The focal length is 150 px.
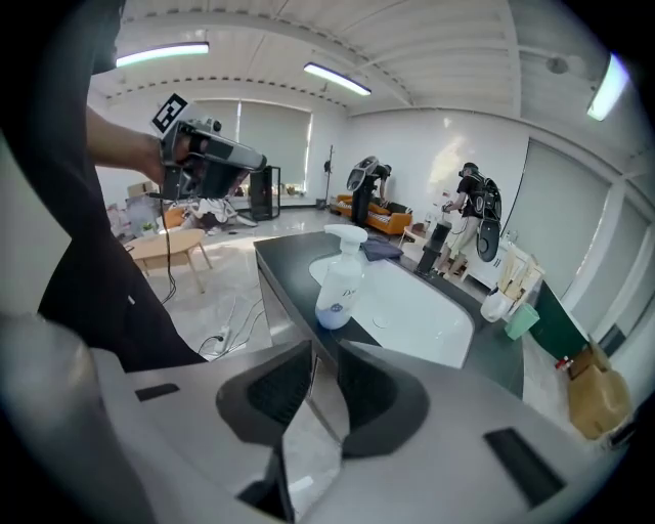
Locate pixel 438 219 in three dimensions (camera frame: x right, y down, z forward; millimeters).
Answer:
(1868, -735, 2204)

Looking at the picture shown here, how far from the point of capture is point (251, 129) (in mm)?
2447

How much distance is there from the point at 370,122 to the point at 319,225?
2.956 meters

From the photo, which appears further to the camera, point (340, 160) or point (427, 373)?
point (340, 160)

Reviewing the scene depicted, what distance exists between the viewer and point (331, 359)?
211mm

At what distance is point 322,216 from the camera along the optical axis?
11.904ft

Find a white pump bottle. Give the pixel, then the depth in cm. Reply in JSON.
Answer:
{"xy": [341, 278], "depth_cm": 20.5}

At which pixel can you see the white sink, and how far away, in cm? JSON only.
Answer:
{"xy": [430, 307], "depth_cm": 36.5}

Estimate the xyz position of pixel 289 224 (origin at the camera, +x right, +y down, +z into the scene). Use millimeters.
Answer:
(-716, -735, 2830)

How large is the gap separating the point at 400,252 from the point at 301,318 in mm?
442

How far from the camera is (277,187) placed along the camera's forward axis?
2.896 metres

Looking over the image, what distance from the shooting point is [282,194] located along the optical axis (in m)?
3.522

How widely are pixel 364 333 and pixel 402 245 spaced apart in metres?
2.405

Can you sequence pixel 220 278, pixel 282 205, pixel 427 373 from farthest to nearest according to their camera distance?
pixel 282 205 → pixel 220 278 → pixel 427 373

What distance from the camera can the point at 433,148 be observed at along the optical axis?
2.125 meters

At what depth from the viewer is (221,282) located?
1.307 m

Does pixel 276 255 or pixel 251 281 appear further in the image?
pixel 251 281

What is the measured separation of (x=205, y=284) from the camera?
1244 millimetres

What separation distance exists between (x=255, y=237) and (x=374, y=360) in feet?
7.952
